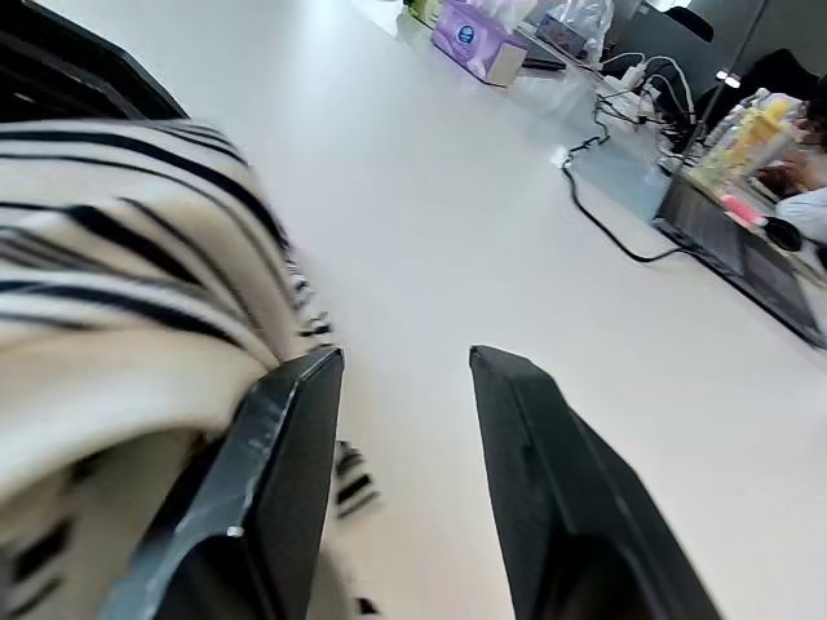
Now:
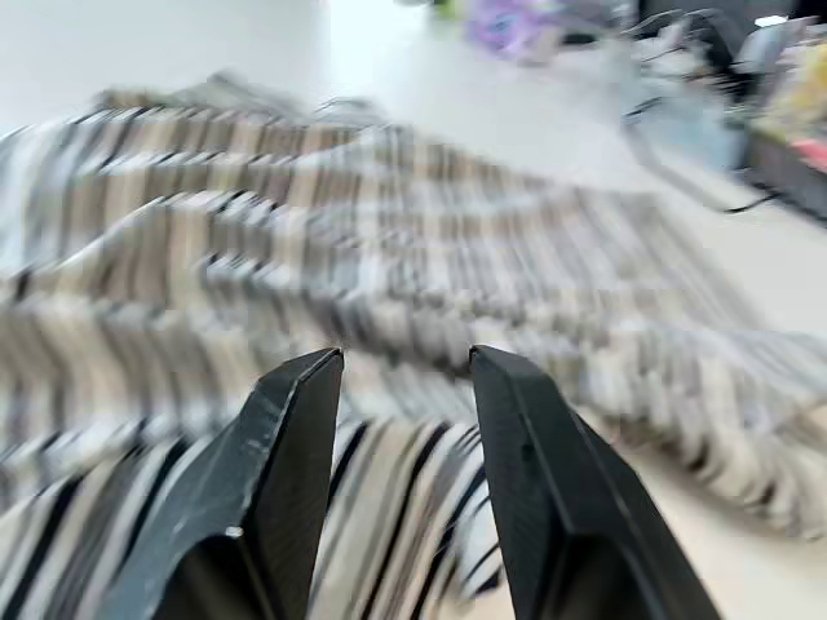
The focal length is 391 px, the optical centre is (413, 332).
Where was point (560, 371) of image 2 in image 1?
hidden
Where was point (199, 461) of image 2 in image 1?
on the gripper
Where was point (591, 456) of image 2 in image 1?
on the gripper
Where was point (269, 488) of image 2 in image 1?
on the gripper
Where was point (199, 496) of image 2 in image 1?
on the gripper
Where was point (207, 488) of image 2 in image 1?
on the gripper
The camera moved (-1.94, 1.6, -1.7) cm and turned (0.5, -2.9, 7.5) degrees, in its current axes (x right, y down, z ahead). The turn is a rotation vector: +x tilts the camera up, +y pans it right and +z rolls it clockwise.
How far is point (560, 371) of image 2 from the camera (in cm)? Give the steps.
Same point in image 1: hidden, so can't triangulate
Depth by eye ≈ 20.1 cm
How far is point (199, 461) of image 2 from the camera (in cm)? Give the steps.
Same point in image 1: it moves with the camera, so can't triangulate
Depth by eye ≈ 6.0 cm
